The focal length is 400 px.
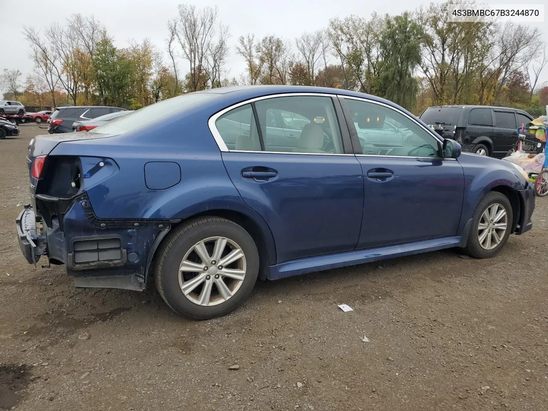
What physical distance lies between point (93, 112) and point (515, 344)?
60.5ft

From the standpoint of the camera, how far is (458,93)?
1521 inches

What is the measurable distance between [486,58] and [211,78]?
2791cm

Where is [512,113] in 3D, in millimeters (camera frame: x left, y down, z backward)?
(-7410, -2856, -12570)

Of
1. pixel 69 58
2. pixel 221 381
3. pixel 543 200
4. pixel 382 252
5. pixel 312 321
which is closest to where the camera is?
pixel 221 381

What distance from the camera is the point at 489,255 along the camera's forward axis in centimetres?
431

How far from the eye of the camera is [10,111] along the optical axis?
117ft

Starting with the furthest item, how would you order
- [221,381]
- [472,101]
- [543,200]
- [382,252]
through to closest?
1. [472,101]
2. [543,200]
3. [382,252]
4. [221,381]

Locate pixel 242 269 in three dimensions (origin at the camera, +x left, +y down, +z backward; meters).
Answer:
(0.23, 0.48, -2.99)

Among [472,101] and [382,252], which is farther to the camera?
[472,101]

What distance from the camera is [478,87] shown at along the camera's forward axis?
133 ft

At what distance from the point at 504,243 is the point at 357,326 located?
2499mm

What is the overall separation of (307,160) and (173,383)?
182 cm

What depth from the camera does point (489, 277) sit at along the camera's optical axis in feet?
12.6

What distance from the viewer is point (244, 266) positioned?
299cm

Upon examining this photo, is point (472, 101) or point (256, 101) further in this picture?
point (472, 101)

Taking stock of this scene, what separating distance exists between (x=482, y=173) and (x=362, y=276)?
1.64 meters

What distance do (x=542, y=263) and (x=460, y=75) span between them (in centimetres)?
3999

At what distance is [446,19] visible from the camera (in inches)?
1478

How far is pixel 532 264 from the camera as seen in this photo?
165 inches

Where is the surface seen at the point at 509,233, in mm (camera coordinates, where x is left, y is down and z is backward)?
(-2588, 308, -4445)

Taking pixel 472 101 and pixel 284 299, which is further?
pixel 472 101

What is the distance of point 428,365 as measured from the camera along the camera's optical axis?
2.46 m
